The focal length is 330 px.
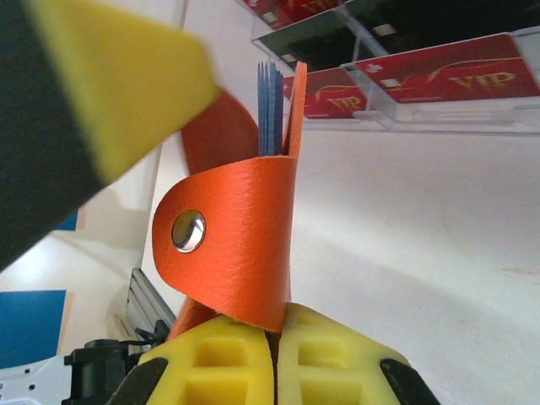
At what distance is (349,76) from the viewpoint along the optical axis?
21.8 centimetres

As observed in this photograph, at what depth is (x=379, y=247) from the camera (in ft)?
0.774

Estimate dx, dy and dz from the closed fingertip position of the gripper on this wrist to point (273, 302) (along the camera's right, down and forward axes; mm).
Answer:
(0, -13, -25)

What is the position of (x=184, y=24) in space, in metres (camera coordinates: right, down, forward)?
(-0.169, -0.358, 0.663)

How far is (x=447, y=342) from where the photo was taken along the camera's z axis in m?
0.191

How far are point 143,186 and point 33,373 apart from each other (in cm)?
42.7

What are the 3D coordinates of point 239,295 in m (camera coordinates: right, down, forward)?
(-0.006, 0.018, 0.066)

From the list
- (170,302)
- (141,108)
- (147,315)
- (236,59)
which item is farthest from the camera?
(147,315)

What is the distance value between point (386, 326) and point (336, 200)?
0.102 metres

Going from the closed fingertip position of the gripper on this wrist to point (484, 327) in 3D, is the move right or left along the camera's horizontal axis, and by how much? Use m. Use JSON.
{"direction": "right", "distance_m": 0.115}

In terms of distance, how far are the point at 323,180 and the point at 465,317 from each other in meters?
0.148

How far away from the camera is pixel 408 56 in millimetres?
176

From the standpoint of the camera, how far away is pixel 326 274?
0.274m

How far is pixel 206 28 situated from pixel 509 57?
1.705 ft

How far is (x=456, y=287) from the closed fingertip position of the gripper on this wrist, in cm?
14.5

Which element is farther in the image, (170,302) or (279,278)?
(170,302)

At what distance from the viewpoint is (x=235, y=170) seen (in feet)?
0.224

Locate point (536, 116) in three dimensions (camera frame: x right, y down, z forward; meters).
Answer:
(0.138, -0.045, 0.169)

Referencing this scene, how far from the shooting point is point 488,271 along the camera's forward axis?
0.179 meters

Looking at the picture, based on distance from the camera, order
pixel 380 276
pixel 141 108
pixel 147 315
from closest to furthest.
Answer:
1. pixel 141 108
2. pixel 380 276
3. pixel 147 315

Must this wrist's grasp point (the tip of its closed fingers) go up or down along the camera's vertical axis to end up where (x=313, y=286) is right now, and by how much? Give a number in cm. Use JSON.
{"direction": "down", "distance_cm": 3.8}

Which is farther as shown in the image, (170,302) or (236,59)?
(170,302)

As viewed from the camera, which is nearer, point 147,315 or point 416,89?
point 416,89

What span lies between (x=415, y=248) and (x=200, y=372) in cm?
18.8

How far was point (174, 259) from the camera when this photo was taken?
0.234ft

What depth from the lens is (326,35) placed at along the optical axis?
21.8 centimetres

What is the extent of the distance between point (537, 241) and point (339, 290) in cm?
13.4
